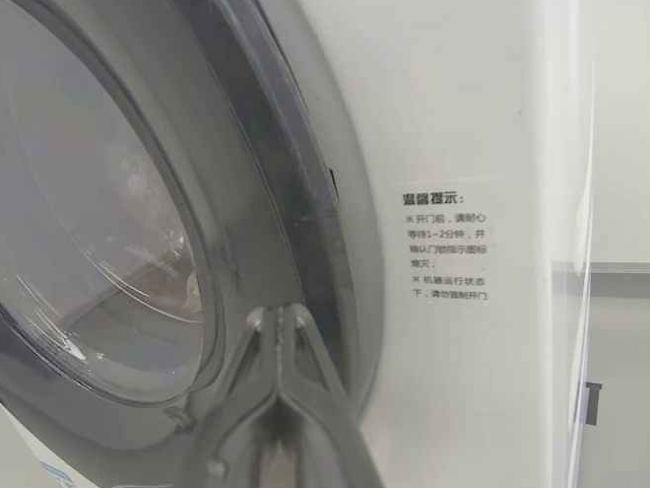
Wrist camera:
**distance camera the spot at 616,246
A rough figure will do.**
Approximately 30 inches

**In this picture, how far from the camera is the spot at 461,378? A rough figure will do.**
Approximately 7 inches

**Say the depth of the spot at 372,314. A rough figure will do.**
Approximately 6 inches

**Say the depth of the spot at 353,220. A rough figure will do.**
Approximately 6 inches

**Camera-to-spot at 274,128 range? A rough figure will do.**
Approximately 5 inches

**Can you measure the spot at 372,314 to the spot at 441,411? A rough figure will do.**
Approximately 2 inches

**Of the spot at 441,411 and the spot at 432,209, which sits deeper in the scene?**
The spot at 441,411

